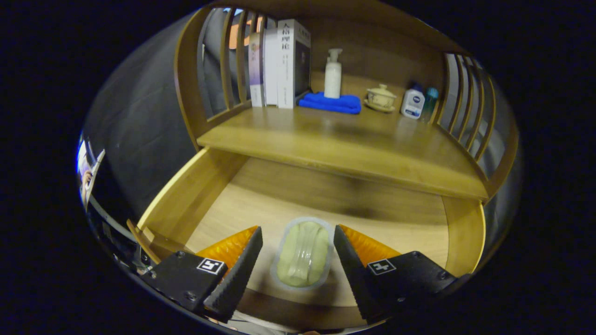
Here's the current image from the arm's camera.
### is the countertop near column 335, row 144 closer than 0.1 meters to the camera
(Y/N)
N

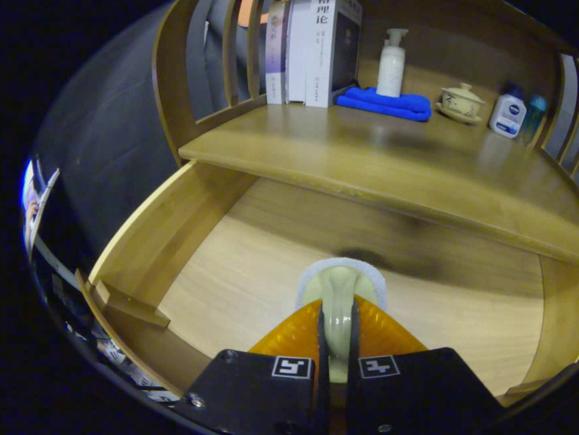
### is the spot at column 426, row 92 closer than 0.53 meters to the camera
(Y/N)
Y

